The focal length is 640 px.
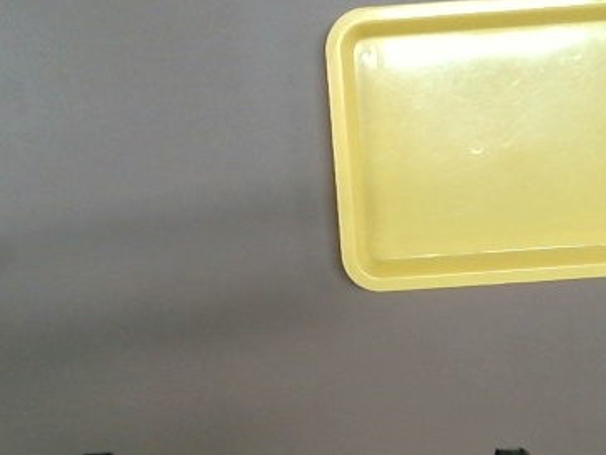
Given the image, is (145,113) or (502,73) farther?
(145,113)

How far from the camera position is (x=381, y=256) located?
64.0 centimetres

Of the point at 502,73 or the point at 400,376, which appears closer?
the point at 502,73

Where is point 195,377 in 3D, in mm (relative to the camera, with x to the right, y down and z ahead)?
(-112, 158, 683)

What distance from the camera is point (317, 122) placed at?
61.8 centimetres

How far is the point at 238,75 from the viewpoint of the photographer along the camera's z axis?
0.616 meters

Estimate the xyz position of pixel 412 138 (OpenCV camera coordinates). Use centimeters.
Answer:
(10.6, -8.6, 61.5)

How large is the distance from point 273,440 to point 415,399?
0.523ft

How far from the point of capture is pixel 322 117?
2.025ft

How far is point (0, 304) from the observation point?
2.247 feet

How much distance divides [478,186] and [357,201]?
0.120 m

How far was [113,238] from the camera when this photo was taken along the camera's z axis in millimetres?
660

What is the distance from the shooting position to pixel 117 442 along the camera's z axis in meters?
0.706

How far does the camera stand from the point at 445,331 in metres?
0.649

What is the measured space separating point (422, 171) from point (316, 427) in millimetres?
293

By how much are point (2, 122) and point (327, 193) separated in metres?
0.325

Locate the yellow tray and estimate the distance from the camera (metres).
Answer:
(512, 271), 0.605 metres
